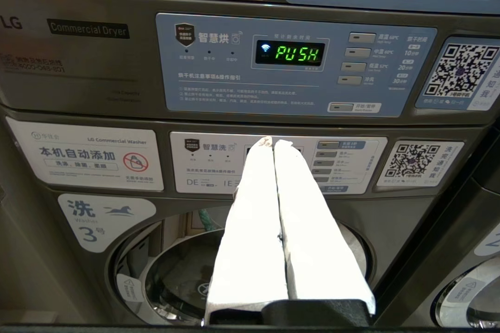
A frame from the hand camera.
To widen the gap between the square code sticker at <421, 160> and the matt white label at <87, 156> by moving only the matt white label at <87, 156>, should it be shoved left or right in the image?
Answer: left
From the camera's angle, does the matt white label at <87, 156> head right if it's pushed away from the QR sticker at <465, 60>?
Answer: no
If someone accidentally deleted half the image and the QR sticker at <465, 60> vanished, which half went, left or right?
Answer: right
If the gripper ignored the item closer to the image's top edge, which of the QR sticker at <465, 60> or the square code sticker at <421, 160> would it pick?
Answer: the square code sticker
